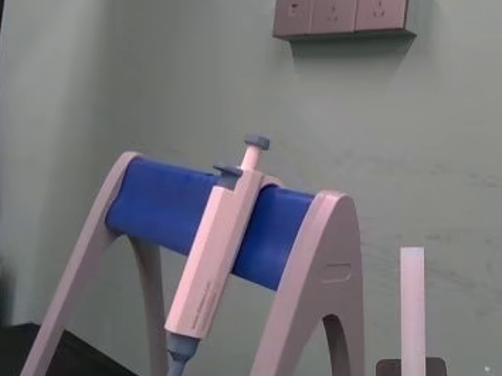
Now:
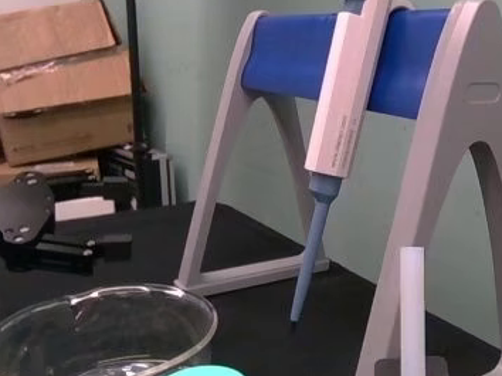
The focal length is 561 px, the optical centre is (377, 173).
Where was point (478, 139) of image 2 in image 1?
[330, 313]
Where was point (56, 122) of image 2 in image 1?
out of view
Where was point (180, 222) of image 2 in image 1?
[10, 356]
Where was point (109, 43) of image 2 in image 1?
out of view
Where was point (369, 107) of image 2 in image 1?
[233, 271]
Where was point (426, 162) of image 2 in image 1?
[281, 335]
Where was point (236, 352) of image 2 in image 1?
out of view
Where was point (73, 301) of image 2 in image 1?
out of view
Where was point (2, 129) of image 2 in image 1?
out of view
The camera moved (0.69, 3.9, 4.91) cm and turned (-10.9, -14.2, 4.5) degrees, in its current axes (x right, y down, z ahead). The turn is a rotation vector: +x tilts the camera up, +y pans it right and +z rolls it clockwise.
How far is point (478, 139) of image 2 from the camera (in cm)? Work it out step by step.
Match in image 1: (330, 313)
Lens distortion: small
With the camera's turn undone = (330, 313) rotated by (10.9, 14.2, -4.5) degrees = (476, 202)
Parallax in y = 202 − 139 = 63 px
Pixels from centre = 202 − 173 = 29 px
Depth = (focal length × move down − pixels from centre × move ahead) ÷ parallax = (561 × 3.9 − 29 × 4.91) ÷ 63 = (2187.9 − 142.39) ÷ 63 = 2045.51 ÷ 63 = 32.5 cm
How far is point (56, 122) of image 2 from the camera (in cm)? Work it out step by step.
Match in image 1: out of view, so can't triangulate
Estimated depth ≈ 167.1 cm
